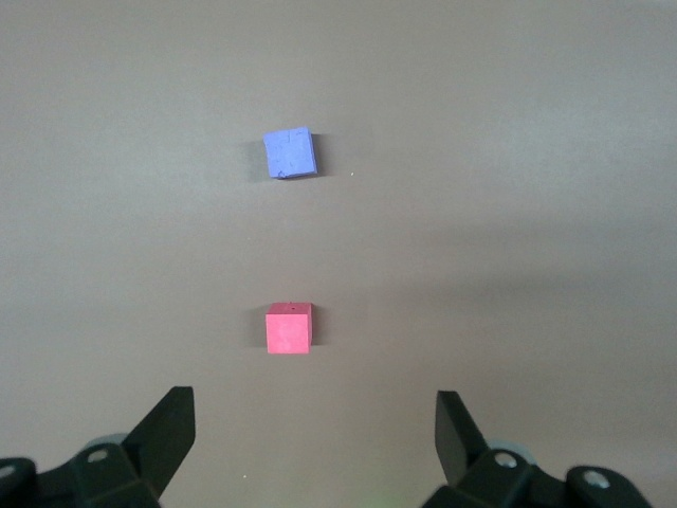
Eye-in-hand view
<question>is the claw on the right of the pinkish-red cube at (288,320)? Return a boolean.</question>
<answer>True</answer>
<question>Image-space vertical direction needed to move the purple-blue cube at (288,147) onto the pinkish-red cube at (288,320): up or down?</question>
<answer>Down</answer>
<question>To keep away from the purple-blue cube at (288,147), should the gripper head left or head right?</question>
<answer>Right</answer>
